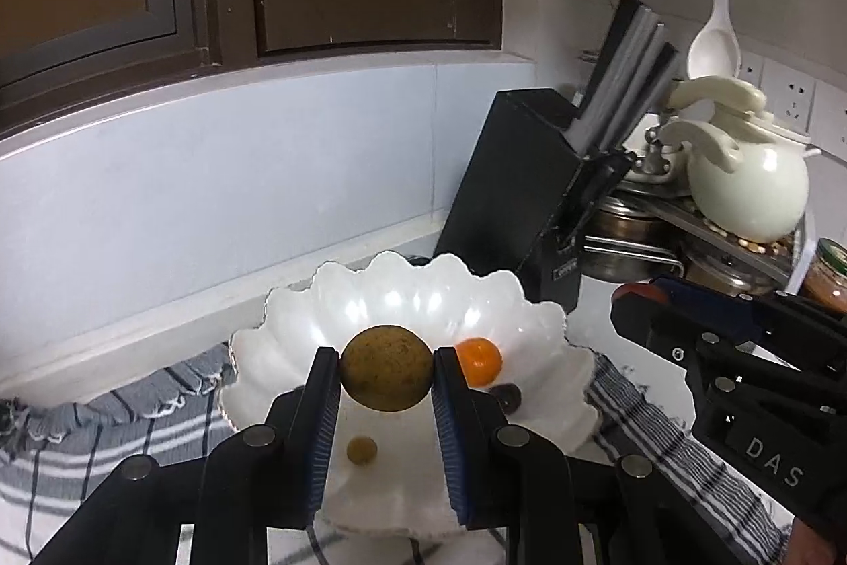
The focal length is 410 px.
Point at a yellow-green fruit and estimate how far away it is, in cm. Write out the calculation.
Position in the image: (384, 362)
Endpoints: (386, 325), (386, 411)
Span in pixels = 411 - 325 = 86 px
Physical span: about 2.5 cm
Distance from the camera = focal length * physical span / span in pixels = 410 * 2.5 / 86 = 11.9 cm
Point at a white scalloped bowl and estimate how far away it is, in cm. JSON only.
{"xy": [448, 305], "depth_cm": 40.2}
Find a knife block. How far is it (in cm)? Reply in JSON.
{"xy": [526, 198], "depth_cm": 35.3}
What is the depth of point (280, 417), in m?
0.087
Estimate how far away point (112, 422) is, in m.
0.297
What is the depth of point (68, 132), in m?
0.247
